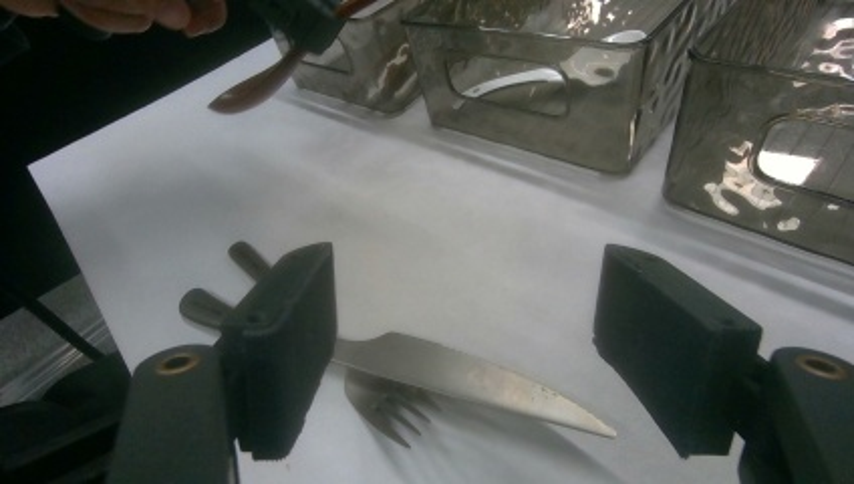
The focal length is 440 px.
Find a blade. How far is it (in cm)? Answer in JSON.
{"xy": [395, 357], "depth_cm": 18.4}
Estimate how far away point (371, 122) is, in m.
0.351
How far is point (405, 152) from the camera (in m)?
0.311
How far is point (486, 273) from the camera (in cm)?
22.2
